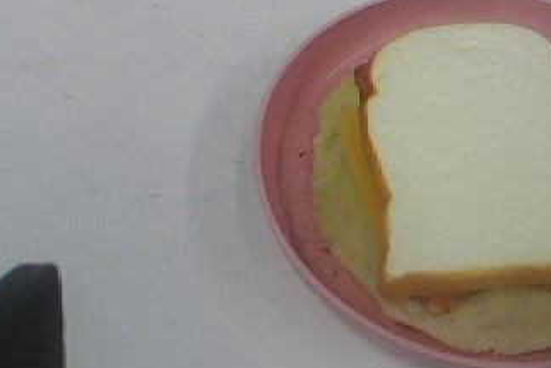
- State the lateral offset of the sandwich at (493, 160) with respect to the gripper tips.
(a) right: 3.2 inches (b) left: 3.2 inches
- a
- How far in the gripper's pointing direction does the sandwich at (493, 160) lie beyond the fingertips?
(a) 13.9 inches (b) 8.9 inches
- b
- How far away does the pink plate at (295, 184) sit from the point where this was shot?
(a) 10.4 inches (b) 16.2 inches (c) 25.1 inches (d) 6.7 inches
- b
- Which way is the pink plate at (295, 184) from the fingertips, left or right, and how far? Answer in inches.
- left: 0.1 inches
